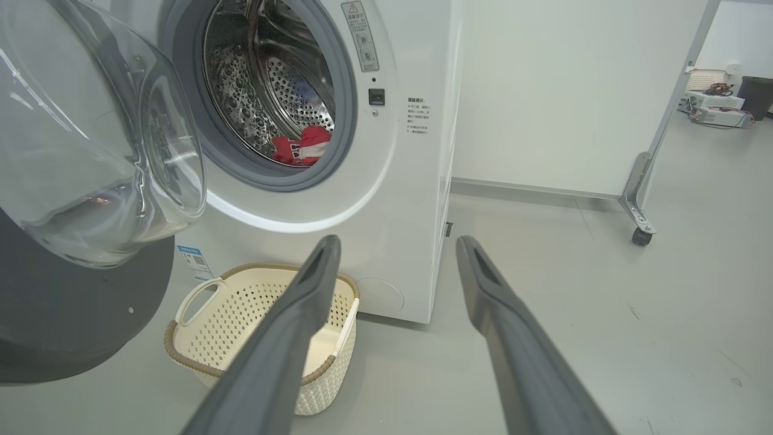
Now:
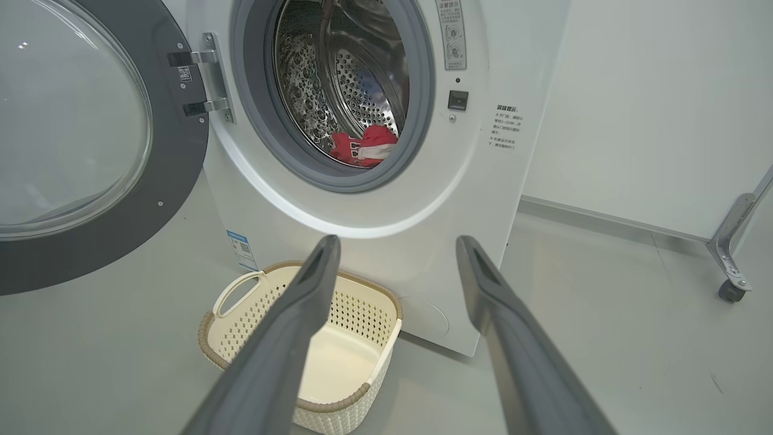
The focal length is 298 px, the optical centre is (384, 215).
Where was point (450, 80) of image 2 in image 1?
[368, 80]
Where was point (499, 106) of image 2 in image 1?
[409, 99]
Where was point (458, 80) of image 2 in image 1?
[374, 79]
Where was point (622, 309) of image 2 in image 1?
[553, 264]
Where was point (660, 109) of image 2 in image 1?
[563, 89]
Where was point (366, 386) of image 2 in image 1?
[331, 358]
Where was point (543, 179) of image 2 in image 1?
[476, 161]
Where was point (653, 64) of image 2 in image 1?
[551, 50]
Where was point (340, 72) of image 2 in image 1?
[274, 79]
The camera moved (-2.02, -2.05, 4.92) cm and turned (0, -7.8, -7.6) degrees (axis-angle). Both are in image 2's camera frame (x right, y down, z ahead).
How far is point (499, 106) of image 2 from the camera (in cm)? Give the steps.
Match in image 1: (409, 99)
Lens distortion: small
Without the rotation = (409, 99) rotated by (0, 7.8, 7.6) degrees = (466, 103)
Parallax in x = 466 - 499 = -33 px
Pixels from centre = 466 - 384 = 82 px
Depth = (focal length * move right - pixels from centre * move ahead) / parallax = (298 * (-2.02) - 82 * 4.92) / (-33) = (-601.96 - 403.44) / (-33) = -1005.4 / (-33) = 30.5 cm
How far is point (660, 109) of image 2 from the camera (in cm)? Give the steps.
Match in image 1: (563, 89)
Lens distortion: too large to triangulate
Depth ≈ 67.4 cm
